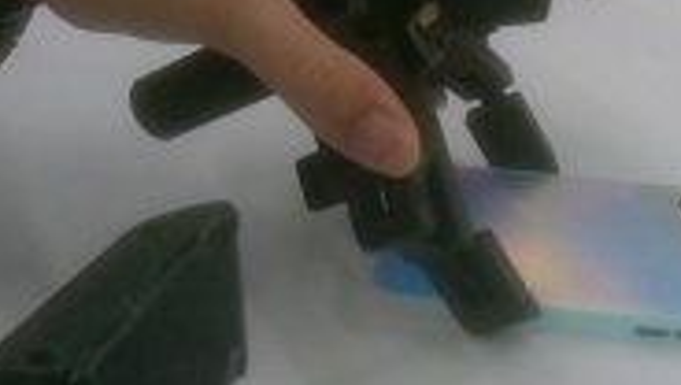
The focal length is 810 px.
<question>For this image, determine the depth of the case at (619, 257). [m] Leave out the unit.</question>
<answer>0.279</answer>
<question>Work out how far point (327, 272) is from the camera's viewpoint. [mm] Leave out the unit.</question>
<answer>293</answer>
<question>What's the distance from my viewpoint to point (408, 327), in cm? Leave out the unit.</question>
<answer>26.6</answer>
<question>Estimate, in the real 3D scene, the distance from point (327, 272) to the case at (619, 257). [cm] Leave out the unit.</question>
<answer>10.5</answer>
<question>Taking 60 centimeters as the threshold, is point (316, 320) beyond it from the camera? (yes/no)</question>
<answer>No</answer>
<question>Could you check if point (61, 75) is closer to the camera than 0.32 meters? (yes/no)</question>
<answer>No</answer>
